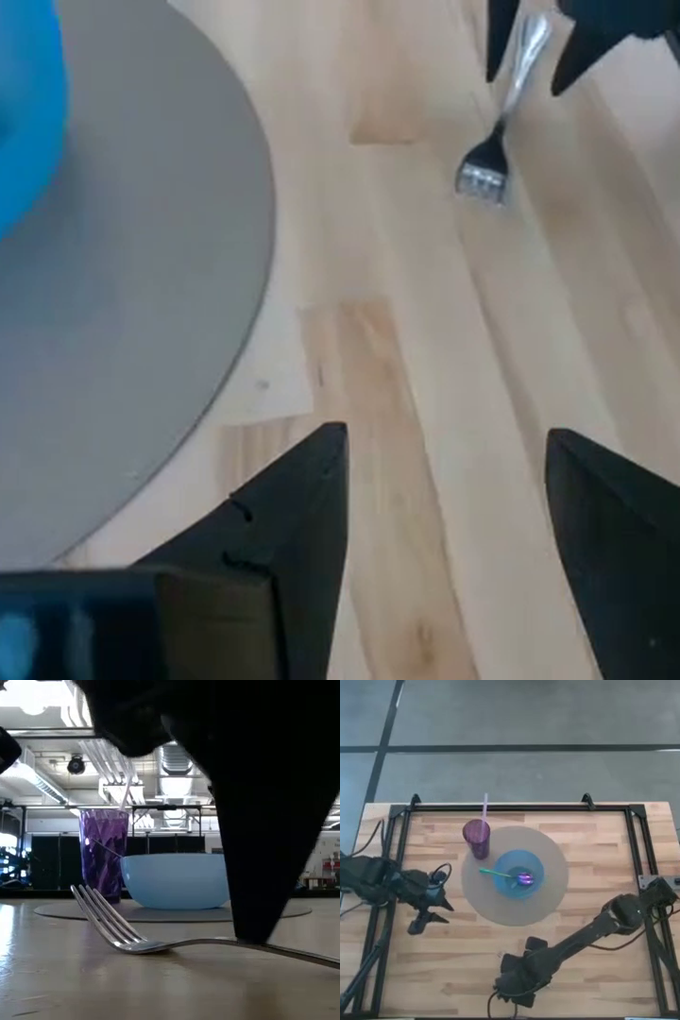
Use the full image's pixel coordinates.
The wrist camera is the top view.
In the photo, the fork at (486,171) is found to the right of the gripper.
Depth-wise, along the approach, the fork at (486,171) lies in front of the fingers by 20.8 centimetres.
